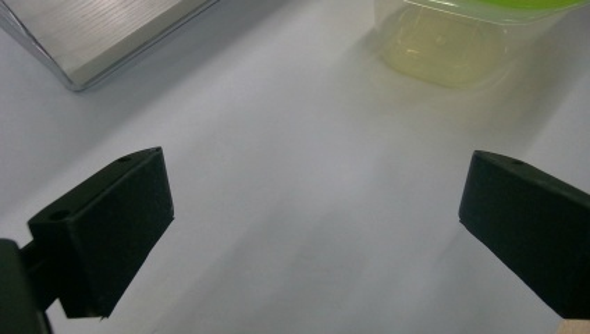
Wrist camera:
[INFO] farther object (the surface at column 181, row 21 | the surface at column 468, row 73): the surface at column 181, row 21
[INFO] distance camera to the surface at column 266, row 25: 196 mm
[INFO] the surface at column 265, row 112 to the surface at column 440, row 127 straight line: 92 mm
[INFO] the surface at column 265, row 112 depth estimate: 166 mm
